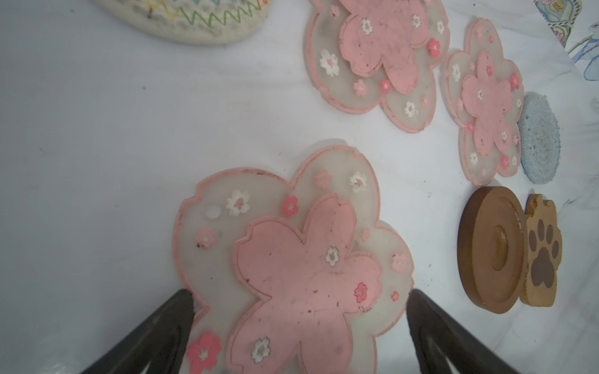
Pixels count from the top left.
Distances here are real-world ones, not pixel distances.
est. distance point column 66, row 299 to point column 480, row 108 = 31.3 centimeters.
closer: point column 373, row 301 or point column 213, row 308 = Point column 213, row 308.
point column 270, row 123 depth value = 11.7 centimeters.
